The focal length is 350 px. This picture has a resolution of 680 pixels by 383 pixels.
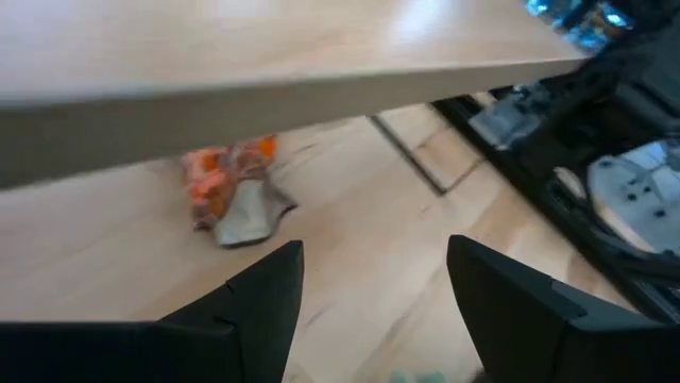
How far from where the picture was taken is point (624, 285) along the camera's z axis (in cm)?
35.8

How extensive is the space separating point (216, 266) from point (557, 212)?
35.9 cm

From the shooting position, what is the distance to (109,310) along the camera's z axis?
0.469 ft

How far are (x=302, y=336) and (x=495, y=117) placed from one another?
14.04 inches

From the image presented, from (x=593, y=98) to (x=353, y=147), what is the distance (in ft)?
0.74

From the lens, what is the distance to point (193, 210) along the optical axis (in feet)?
0.61

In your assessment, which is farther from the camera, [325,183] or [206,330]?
[325,183]

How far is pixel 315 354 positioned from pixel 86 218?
0.13 m

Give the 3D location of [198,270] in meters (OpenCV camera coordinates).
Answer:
(-0.072, 0.038, 0.170)

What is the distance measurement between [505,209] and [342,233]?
21.1 centimetres

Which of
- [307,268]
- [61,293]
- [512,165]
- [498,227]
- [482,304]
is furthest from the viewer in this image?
[512,165]

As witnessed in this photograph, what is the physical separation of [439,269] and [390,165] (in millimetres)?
98

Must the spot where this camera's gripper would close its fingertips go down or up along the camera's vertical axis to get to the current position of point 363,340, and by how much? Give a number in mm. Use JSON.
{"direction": "down", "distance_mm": 62}

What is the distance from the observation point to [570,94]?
327 millimetres

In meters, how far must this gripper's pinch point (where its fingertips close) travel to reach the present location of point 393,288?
0.12

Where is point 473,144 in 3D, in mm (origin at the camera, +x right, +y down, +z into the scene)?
(151, -58, 396)

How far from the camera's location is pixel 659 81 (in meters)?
0.29

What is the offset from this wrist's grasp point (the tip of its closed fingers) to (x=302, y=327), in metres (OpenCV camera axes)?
(-0.031, 0.050, 0.069)

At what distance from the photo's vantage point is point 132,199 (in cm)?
17.5

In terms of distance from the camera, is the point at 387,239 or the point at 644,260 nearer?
the point at 387,239

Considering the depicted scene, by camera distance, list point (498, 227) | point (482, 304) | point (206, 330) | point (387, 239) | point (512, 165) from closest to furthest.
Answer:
point (206, 330), point (482, 304), point (387, 239), point (498, 227), point (512, 165)

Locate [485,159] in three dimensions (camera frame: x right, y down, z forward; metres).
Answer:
(0.164, -0.041, 0.395)

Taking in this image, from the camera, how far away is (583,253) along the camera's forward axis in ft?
1.22

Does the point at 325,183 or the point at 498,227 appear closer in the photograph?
the point at 325,183

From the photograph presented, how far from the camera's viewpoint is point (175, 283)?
16.2cm

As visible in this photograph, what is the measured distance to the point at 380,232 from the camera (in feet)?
0.81

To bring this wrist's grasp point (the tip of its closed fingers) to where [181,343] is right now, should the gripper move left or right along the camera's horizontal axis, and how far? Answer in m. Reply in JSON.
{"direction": "left", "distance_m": 0.032}
